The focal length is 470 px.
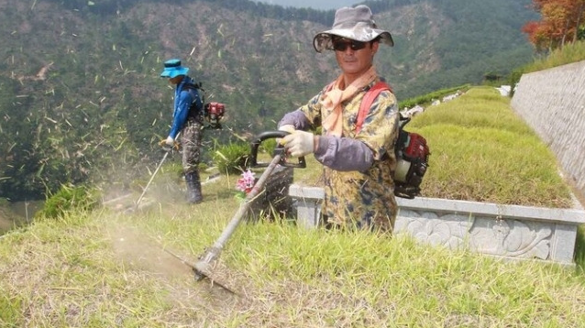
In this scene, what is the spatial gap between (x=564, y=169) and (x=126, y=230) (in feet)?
23.0

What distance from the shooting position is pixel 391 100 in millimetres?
2712

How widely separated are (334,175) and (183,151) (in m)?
5.50

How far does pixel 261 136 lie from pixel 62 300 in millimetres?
1238

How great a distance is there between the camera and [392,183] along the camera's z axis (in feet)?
10.1

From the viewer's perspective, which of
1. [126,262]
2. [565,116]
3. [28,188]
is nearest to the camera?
[126,262]

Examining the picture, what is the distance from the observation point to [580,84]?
26.8 ft

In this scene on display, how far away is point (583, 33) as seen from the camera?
2737cm

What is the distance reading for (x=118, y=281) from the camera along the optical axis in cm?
213

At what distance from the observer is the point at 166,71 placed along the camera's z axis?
7863 millimetres

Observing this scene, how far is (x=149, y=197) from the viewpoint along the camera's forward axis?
867 centimetres

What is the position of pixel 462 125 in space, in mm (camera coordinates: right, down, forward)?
(3700, -848, 10190)

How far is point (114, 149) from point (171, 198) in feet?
4.65

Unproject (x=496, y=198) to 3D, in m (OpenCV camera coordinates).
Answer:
(2.39, 0.40, 5.50)

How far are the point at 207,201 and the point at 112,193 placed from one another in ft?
10.6

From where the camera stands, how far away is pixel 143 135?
1400 inches

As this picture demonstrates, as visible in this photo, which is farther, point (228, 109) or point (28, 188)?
point (228, 109)

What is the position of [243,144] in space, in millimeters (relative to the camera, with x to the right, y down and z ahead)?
(-1362, -548, 12996)

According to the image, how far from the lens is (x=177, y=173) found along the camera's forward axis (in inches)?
460

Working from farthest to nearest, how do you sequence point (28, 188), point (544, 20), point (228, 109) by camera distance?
point (228, 109)
point (28, 188)
point (544, 20)

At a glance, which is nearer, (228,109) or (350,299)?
(350,299)

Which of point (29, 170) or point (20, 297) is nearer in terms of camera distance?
point (20, 297)

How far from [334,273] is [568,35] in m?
29.6
